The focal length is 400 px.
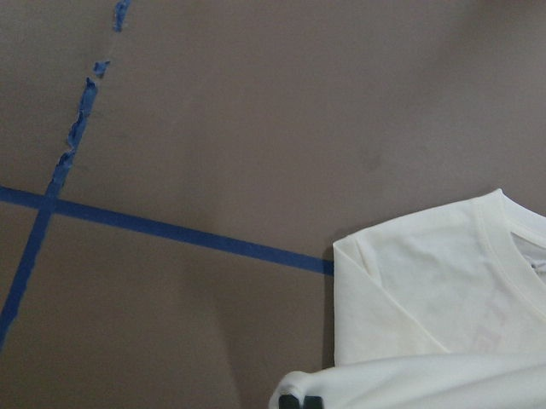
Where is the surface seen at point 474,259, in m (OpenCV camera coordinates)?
(0.151, 0.039, 0.297)

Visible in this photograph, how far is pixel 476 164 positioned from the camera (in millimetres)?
319

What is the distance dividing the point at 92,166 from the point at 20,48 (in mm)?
111

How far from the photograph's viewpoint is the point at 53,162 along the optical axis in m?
0.278

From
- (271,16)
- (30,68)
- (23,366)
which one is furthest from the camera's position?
(271,16)

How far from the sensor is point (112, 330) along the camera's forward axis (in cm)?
25.6

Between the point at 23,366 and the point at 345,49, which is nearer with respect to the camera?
the point at 23,366

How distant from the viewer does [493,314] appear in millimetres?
288

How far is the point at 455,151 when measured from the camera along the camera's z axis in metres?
0.319

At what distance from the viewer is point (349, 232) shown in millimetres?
293

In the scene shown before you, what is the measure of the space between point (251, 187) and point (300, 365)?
129 millimetres

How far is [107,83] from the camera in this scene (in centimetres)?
29.7

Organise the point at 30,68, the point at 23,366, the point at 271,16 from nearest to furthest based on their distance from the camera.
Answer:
1. the point at 23,366
2. the point at 30,68
3. the point at 271,16

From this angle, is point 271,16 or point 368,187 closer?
point 368,187

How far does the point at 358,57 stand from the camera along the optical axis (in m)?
0.330

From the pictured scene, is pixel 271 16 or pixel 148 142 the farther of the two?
pixel 271 16

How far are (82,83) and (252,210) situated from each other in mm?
159

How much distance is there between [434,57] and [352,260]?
0.194 meters

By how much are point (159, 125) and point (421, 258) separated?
21.7cm

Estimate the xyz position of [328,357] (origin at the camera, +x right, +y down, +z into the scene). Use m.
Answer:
(0.037, 0.102, 0.269)

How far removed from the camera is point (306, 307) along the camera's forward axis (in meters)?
0.275

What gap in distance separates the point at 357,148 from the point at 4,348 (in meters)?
0.277

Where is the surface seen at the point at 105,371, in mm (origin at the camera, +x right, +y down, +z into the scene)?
(-106, 104, 250)
